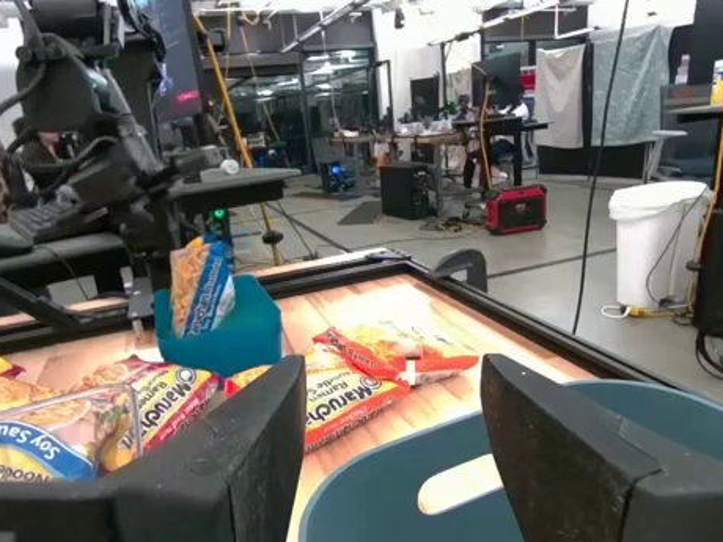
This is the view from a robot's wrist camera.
Quick check: is the bin at (x=222, y=336) left or right of the hand in the frame?
A) left
B) right
-> A
Is the packet at (x=201, y=283) more than 20 centimeters from the gripper's fingertips in a straight line?
A) No
B) Yes
-> B
Will the fingertips stop short of the bin at (x=222, y=336) if the gripper is pushed forward 10 centimeters?
A) Yes
B) No
-> A
